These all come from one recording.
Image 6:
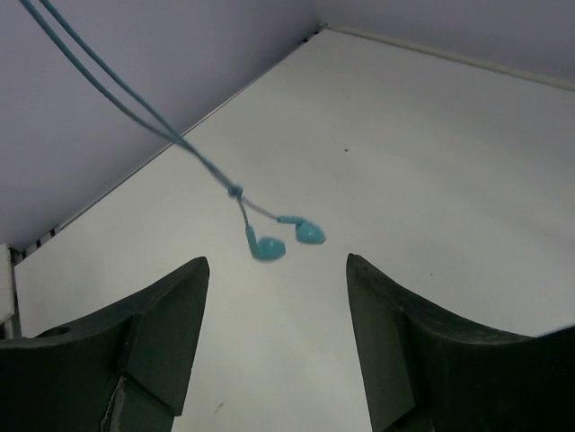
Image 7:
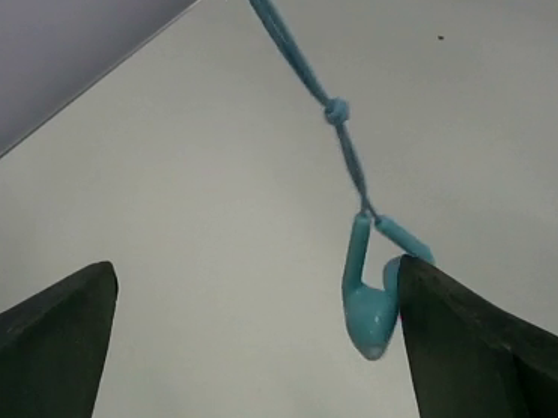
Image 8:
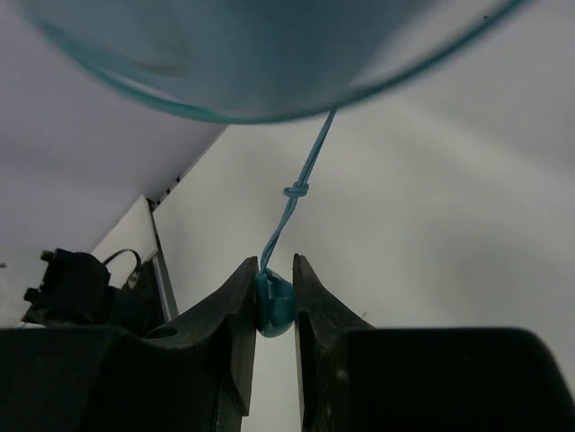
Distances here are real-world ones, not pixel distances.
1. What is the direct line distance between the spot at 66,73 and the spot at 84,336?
64.2 cm
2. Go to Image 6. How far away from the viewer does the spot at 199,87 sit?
67.2 cm
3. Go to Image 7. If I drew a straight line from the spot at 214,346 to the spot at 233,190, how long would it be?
12.3 cm
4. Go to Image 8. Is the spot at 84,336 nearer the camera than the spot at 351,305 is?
yep
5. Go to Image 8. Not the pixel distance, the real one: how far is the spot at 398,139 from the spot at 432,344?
34.8 cm
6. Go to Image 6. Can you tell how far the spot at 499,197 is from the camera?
35.1 cm
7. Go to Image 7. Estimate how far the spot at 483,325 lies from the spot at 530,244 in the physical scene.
24.5 cm
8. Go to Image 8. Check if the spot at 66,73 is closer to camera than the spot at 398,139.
nope
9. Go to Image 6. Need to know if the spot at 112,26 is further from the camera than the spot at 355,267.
yep
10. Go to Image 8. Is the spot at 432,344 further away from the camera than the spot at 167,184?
nope
